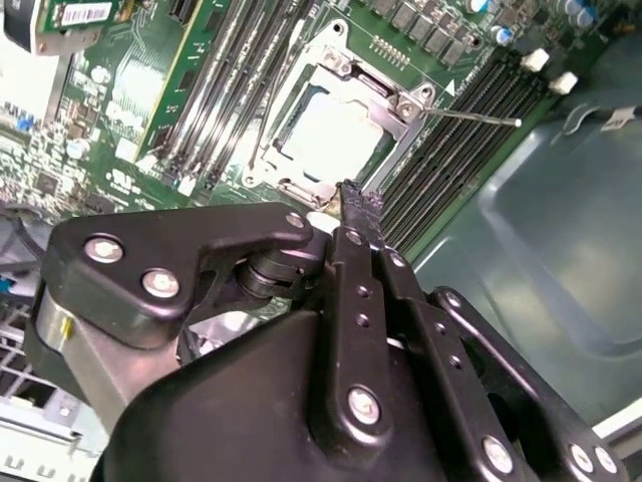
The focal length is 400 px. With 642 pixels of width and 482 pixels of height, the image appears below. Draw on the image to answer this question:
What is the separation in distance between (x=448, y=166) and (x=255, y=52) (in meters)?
0.121

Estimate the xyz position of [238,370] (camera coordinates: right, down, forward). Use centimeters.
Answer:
(-1.4, 2.2, 6.7)

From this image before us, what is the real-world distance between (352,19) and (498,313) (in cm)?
15.6

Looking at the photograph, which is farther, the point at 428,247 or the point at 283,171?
the point at 428,247

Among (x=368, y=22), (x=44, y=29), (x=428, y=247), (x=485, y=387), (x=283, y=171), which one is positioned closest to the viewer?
(x=485, y=387)

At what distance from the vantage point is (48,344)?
0.074 metres

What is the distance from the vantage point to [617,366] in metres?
0.128

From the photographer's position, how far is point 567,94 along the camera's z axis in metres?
0.209

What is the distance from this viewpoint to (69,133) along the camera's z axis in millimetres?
216

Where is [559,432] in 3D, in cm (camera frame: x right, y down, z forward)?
(4.9, 4.0, 8.1)

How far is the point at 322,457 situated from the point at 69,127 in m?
0.229

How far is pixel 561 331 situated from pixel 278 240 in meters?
0.121

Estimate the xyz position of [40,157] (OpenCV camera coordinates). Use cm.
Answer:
(-16.1, -4.7, 22.7)

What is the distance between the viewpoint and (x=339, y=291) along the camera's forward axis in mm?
89

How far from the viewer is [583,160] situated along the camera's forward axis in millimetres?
185

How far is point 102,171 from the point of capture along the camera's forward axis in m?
0.232

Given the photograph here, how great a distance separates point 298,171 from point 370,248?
0.390 feet

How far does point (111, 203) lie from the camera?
24.3 cm

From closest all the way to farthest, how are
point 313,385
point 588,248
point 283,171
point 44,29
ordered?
point 313,385 < point 44,29 < point 588,248 < point 283,171

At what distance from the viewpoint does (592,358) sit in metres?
0.137

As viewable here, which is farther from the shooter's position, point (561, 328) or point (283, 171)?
point (283, 171)

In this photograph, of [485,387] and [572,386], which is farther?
[572,386]

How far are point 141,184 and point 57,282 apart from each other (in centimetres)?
18.4
